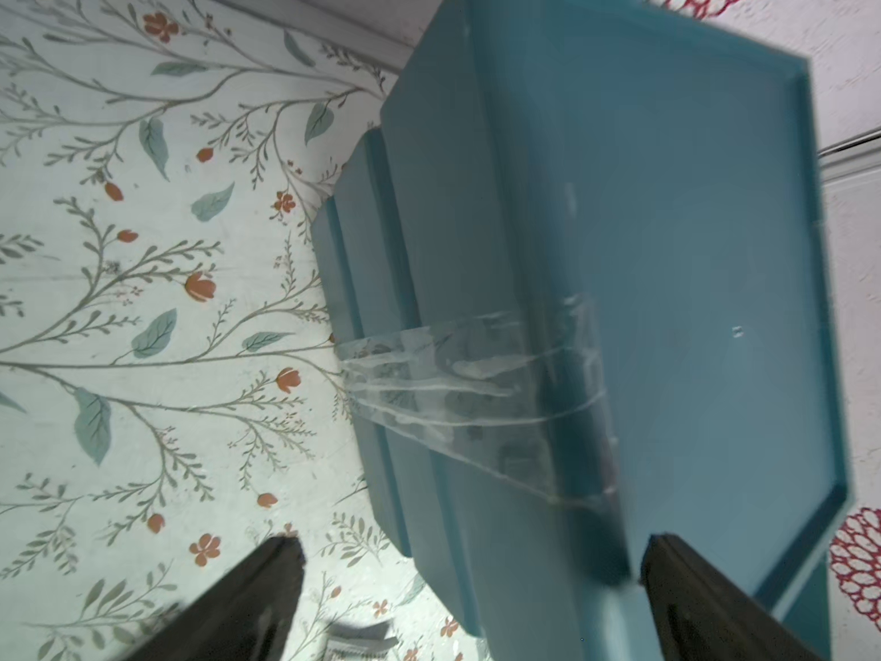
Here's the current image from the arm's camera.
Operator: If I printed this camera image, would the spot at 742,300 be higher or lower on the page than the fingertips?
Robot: The spot at 742,300 is higher in the camera image.
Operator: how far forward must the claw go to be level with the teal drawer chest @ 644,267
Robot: Still 0.045 m.
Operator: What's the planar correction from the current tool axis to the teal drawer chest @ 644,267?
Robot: The gripper should go 0.047 m right and 0.056 m up.
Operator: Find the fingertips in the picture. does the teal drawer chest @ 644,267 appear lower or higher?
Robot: In the picture, the teal drawer chest @ 644,267 appears higher than the fingertips.
